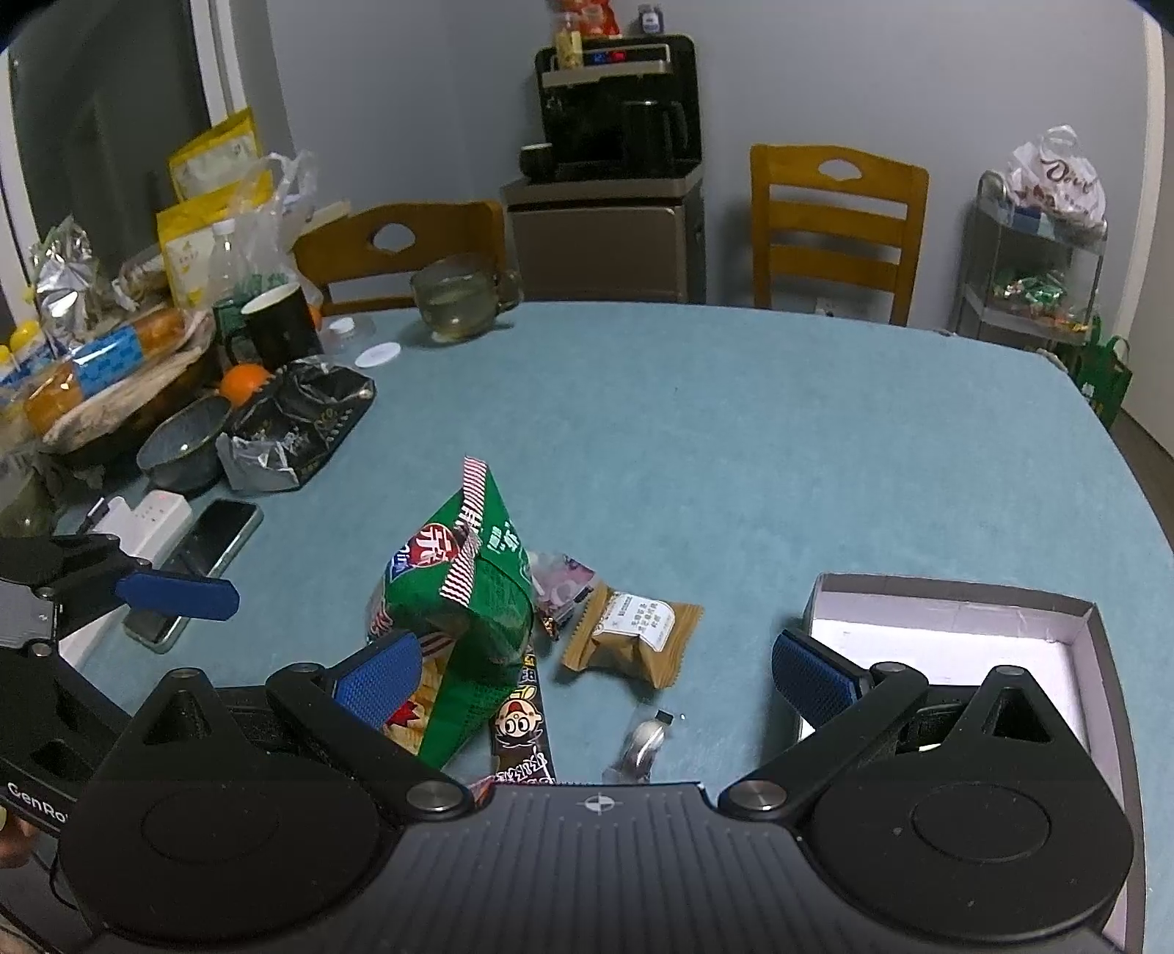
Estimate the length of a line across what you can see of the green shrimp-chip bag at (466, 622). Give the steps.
Physical span ≈ 7.3 cm
Opposite edges: (388, 563), (519, 662)
Span in pixels = √((519 − 388)² + (662 − 563)²) = 164 px
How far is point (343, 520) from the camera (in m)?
0.418
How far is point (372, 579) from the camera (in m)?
0.365
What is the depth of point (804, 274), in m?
1.240
